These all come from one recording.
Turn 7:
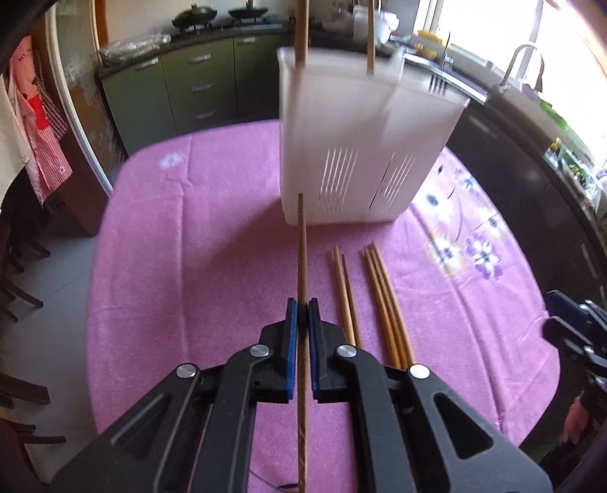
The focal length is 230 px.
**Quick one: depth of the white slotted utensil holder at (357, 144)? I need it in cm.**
Roughly 15.4 cm

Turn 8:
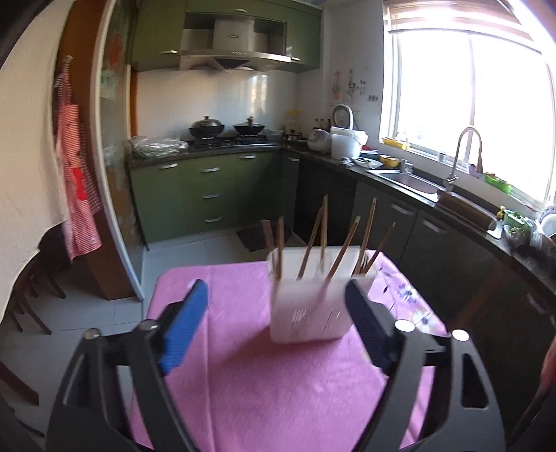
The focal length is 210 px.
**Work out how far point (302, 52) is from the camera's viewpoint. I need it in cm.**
Roughly 152.4 cm

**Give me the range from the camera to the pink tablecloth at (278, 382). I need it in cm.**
Roughly 25.9 cm

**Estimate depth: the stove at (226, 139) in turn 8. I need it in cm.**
Roughly 181.6 cm

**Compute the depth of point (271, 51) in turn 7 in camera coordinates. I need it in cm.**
Roughly 117.7 cm

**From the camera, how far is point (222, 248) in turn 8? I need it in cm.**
Roughly 179.0 cm

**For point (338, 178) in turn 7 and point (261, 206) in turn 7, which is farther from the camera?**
Point (261, 206) in turn 7

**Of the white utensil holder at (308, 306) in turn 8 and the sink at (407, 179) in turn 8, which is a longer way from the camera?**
The sink

